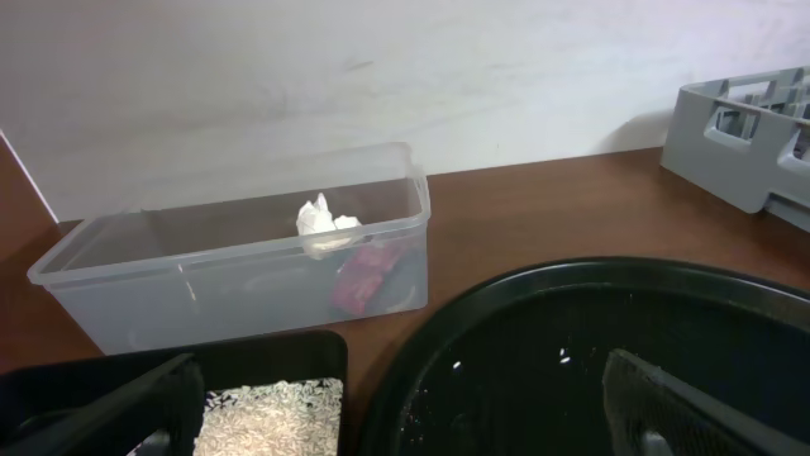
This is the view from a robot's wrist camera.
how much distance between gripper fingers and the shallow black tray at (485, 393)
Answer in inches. Approx. 8.3in.
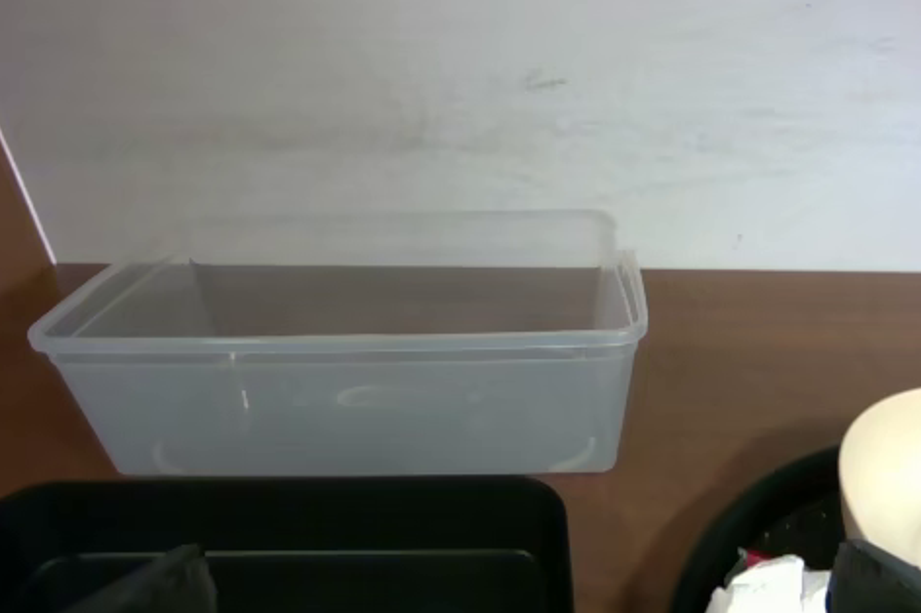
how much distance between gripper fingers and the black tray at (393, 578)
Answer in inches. Approx. 8.8in.
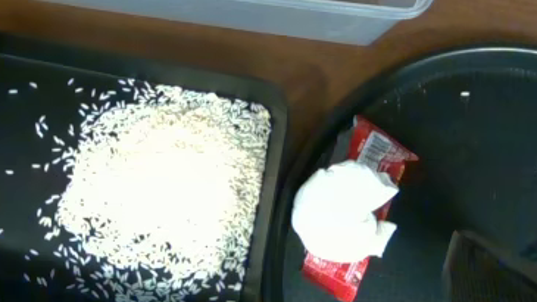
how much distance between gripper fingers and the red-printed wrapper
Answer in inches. Approx. 10.9in.
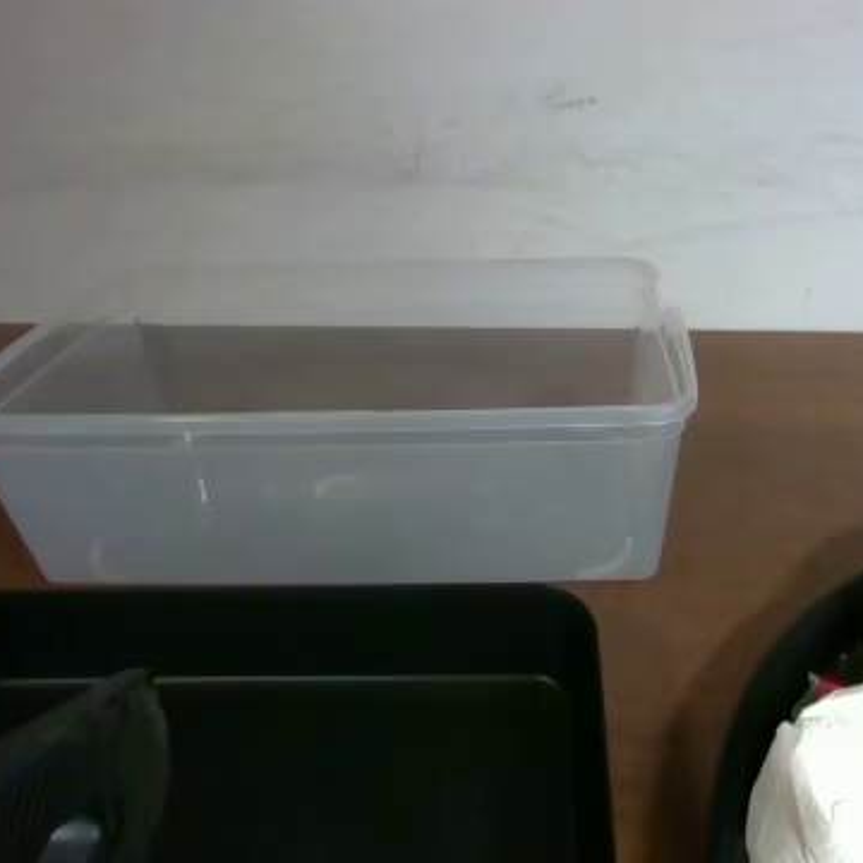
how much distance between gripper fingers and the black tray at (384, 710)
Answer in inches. Approx. 8.8in.
